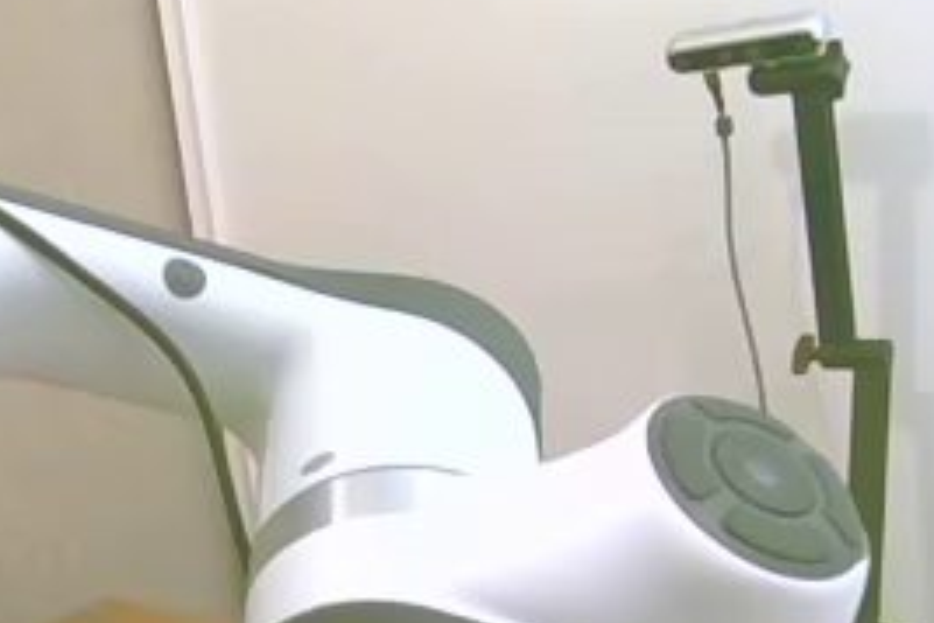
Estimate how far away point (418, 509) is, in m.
0.390
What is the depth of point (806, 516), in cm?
37.0
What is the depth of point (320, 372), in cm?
44.7
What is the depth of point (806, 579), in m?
0.363
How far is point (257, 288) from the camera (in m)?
0.451
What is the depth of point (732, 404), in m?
0.397
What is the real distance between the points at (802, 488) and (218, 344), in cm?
18.6
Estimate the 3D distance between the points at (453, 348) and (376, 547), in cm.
9.2
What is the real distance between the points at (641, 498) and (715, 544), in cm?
2.3
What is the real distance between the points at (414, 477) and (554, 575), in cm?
5.2
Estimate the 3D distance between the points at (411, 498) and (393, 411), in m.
0.038
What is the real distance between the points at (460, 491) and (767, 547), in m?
0.084
